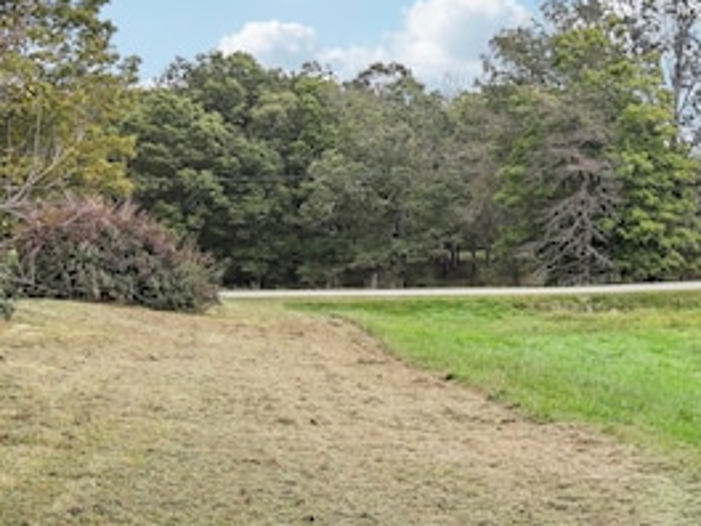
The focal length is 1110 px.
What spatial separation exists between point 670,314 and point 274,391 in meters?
17.6

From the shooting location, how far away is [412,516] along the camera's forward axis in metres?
6.10

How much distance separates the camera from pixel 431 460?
765 cm

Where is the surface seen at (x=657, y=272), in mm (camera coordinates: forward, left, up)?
(38721, -10885, -385)

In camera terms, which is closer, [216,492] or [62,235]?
[216,492]

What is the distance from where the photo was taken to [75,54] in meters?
29.4

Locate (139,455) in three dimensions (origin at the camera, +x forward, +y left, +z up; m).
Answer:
(7.59, 1.31, -1.21)

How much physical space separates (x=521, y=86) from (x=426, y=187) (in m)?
6.68

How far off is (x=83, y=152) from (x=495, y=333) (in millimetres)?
10863

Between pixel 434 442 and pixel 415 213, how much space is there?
37797mm

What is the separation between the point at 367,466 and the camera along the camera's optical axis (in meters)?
7.42

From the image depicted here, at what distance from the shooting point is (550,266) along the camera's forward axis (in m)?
38.6

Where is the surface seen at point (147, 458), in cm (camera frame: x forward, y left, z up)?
(751, 125, -122)

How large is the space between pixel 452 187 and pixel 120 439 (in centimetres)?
3825

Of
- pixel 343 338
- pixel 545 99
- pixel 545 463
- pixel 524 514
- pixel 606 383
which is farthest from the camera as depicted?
pixel 545 99

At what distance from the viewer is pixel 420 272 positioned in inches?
2031

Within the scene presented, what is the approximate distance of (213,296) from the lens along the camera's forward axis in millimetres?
20532

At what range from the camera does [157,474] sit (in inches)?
278

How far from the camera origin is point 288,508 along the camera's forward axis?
629 cm

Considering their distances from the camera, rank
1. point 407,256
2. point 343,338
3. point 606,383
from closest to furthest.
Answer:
point 606,383 < point 343,338 < point 407,256

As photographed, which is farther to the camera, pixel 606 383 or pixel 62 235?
pixel 62 235

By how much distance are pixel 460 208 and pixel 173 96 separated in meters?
13.0

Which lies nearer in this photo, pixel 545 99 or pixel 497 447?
pixel 497 447
